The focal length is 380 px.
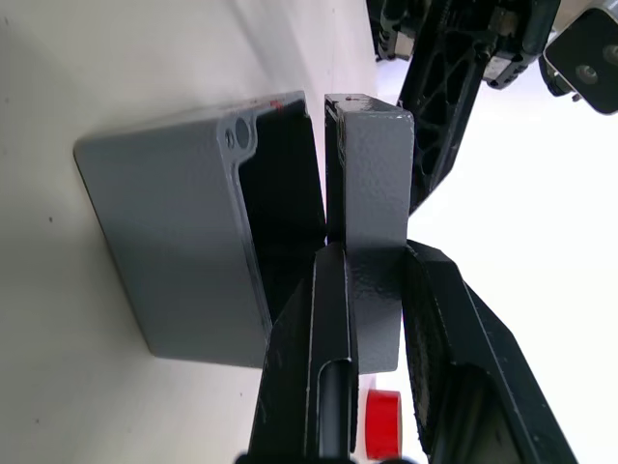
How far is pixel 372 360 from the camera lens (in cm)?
10.1

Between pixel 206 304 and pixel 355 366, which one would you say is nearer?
pixel 355 366

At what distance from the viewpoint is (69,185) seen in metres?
0.09

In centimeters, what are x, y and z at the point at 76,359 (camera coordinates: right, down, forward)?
(-5.7, 3.2, 9.1)

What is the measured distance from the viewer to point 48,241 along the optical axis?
8.6 centimetres

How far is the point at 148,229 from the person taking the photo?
0.10m

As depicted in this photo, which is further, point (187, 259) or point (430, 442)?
point (187, 259)

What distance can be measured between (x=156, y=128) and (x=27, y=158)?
0.03 meters

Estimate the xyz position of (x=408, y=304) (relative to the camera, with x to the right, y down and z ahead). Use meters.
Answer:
(0.022, 0.017, 0.085)

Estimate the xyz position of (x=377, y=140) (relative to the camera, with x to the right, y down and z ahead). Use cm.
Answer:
(1.5, -1.9, 8.3)

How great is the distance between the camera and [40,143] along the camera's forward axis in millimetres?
85

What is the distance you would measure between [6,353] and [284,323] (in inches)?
2.32

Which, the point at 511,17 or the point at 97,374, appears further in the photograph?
the point at 511,17

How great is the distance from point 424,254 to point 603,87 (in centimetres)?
11.9

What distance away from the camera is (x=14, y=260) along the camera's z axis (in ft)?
0.26

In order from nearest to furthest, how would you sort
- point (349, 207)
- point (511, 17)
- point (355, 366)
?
1. point (355, 366)
2. point (349, 207)
3. point (511, 17)

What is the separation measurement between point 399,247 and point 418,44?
0.09 metres

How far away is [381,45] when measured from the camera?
14.8 centimetres

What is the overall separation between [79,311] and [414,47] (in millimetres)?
136

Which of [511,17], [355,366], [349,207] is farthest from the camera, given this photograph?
[511,17]

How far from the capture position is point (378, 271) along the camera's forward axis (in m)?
0.09

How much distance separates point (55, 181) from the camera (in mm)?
88
